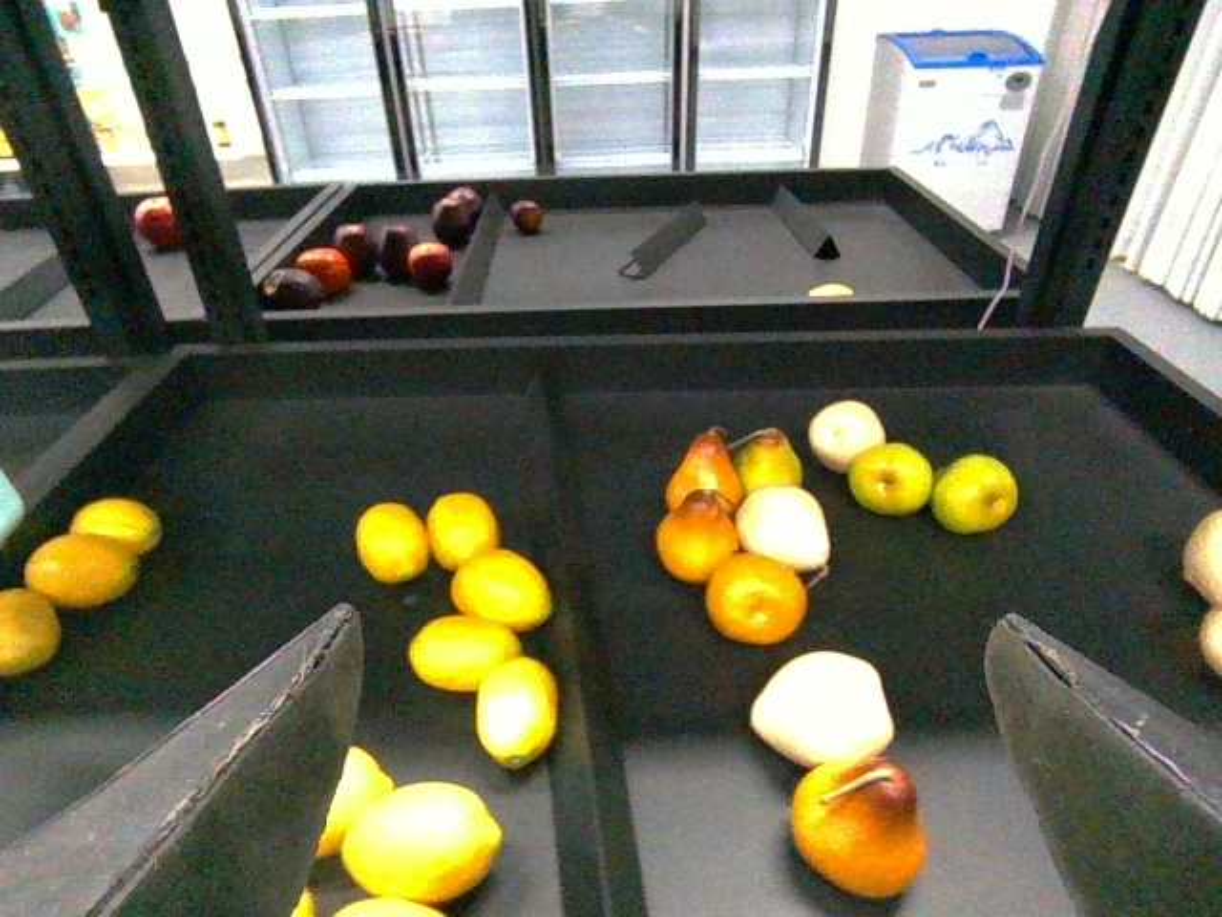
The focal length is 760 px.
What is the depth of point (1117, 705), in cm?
8.0
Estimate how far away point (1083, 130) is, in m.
0.904
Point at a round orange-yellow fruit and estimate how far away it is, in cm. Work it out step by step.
Pixel: (753, 593)
Opposite edges: (706, 587), (807, 612)
Size in the image = sqrt((807 - 706)^2 + (612 - 587)^2) = 104 px
Real size ≈ 8.4 cm
Distance = focal length * real size / size in the image = 760 * 8.4 / 104 = 61.4 cm
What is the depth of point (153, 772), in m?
0.069
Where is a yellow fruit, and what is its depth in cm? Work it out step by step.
Pixel: (455, 650)
Opposite edges: (409, 653), (520, 653)
Size in the image = 520 - 409 = 111 px
Real size ≈ 8.6 cm
Distance = focal length * real size / size in the image = 760 * 8.6 / 111 = 58.9 cm
